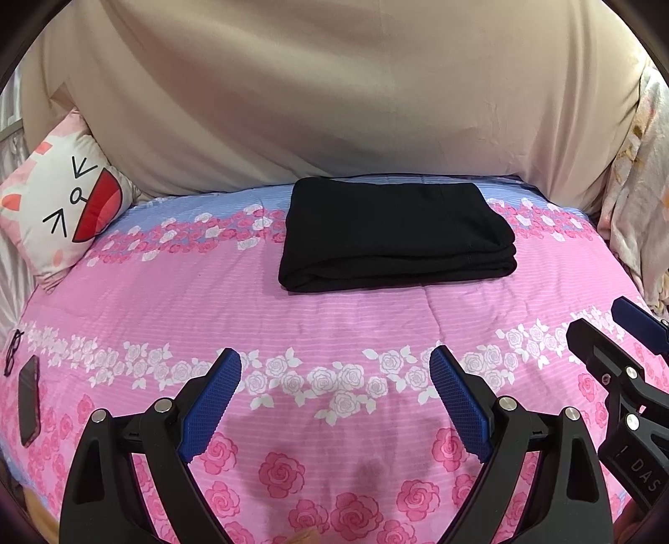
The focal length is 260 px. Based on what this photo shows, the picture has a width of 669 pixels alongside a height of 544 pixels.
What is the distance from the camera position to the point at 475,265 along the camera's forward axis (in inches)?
11.36

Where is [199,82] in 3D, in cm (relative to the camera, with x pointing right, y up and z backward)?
(-23.3, 33.8, -30.0)

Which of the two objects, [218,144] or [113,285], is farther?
[218,144]

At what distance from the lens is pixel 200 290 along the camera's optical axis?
1.039 feet

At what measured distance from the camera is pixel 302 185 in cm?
39.6

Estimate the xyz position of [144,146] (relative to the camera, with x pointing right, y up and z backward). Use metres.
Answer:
(-0.432, 0.300, -0.406)

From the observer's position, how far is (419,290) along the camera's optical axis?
30.1 centimetres

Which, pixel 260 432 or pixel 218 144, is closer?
pixel 260 432

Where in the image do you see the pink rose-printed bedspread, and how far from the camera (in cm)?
(335,318), 27.7 cm

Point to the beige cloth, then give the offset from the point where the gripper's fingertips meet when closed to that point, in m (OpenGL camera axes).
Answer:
(335,96), offset (-0.001, 0.318, -0.196)

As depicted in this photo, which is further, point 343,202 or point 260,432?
point 343,202

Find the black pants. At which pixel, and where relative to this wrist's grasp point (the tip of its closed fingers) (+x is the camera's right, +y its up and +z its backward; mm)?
(395, 234), offset (70, 88, -162)

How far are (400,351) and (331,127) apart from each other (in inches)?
14.21

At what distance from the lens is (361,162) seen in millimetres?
462

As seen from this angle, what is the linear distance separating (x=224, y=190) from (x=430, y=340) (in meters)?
0.528

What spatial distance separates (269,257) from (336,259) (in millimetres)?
126

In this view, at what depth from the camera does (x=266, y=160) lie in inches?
18.56

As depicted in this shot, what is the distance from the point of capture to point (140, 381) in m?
0.213

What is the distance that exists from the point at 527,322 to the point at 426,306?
0.449 feet

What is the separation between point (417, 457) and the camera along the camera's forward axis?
0.167m
